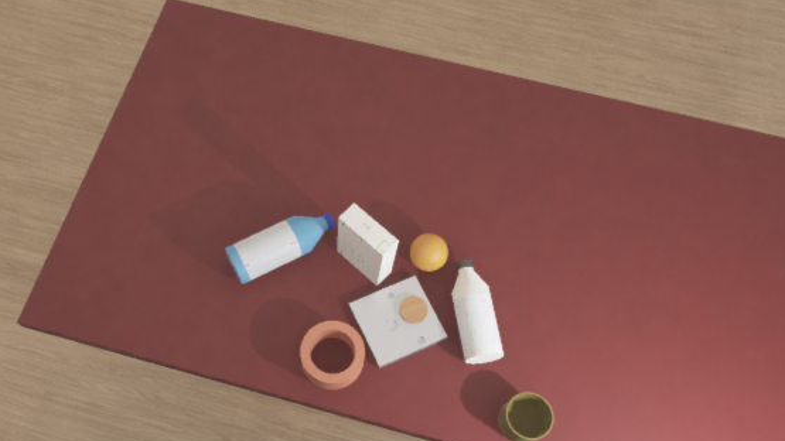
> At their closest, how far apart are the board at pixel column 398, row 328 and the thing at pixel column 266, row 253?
approx. 0.117 m
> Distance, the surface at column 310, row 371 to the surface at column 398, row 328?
approx. 0.175 m
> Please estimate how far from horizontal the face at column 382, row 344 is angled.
approx. 0 degrees
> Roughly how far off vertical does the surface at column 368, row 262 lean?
approx. 0 degrees
